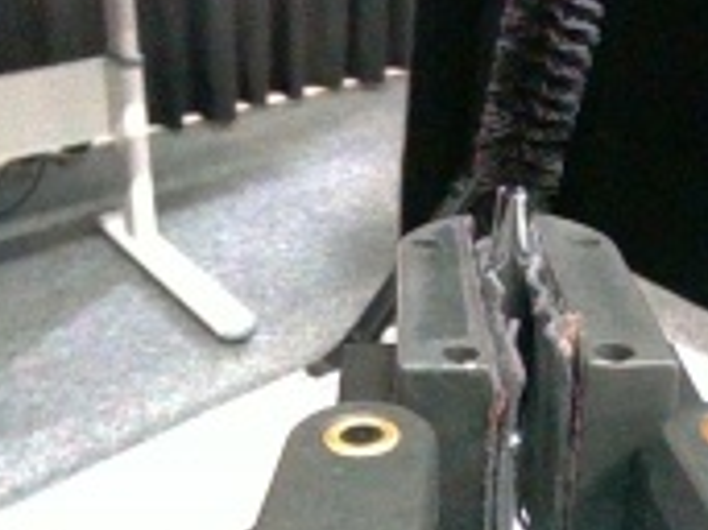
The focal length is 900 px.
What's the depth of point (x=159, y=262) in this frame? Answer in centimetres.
170

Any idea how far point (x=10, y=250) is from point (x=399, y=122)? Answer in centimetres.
109

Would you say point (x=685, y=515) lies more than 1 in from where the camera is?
Yes.

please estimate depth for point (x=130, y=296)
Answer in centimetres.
168

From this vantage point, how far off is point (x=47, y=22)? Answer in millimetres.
1872

